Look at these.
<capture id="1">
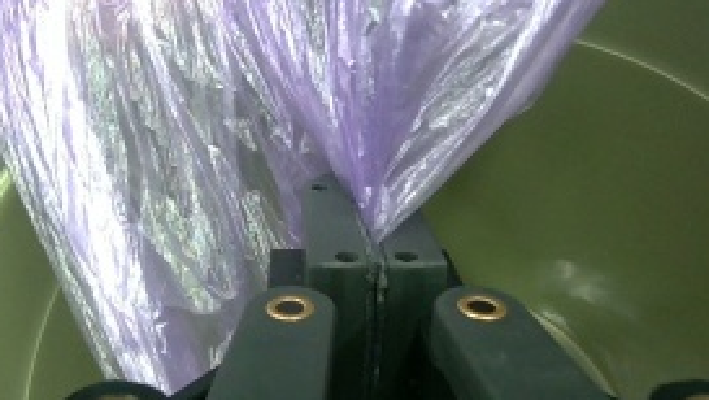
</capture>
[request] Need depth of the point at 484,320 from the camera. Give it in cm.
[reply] 7.1 centimeters
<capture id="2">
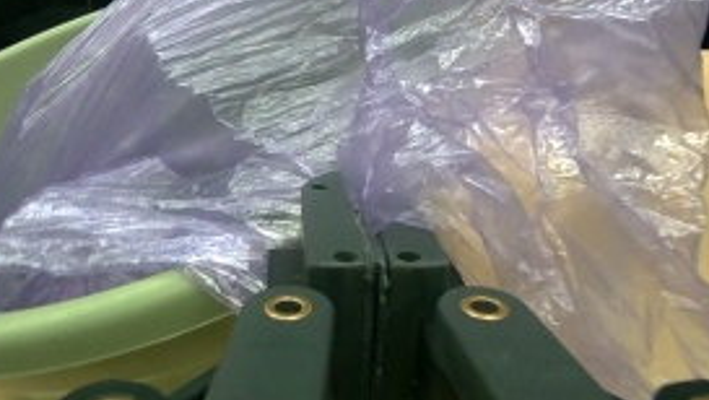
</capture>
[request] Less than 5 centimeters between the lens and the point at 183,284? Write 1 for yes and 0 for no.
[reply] 0
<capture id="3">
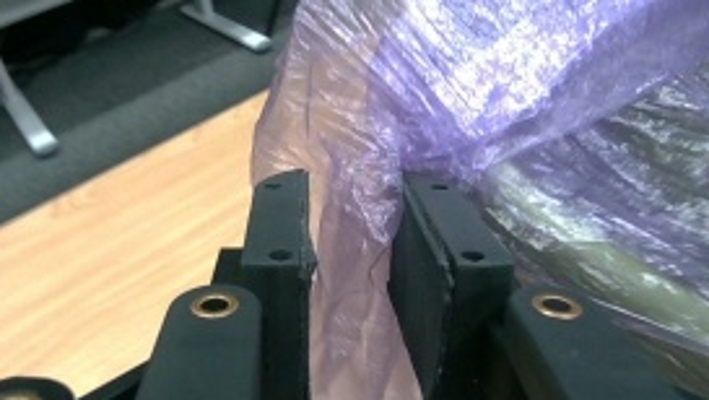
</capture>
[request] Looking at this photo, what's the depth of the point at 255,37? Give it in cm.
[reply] 188.9 centimeters
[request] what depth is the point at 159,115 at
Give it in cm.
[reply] 163.7 centimeters
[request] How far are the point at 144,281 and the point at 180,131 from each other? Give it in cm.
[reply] 131.2 centimeters
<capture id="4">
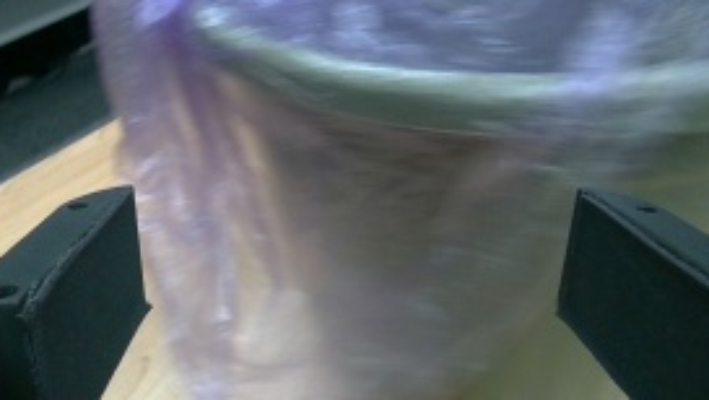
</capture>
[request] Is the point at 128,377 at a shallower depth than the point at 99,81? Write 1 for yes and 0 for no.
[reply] 1
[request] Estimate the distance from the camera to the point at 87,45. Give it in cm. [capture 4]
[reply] 214.3 centimeters
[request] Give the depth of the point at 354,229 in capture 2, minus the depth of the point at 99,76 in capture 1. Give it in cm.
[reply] -2.8 centimeters
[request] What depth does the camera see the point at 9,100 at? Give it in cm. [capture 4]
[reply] 192.2 centimeters
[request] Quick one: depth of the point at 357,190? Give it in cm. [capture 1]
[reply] 9.9 centimeters
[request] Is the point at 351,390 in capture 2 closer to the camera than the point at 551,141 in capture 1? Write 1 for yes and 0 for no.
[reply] 1
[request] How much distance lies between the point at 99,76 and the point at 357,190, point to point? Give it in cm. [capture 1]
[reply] 6.6 centimeters
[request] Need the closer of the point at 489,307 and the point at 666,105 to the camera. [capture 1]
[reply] the point at 489,307
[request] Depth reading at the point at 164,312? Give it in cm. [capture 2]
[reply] 9.4 centimeters
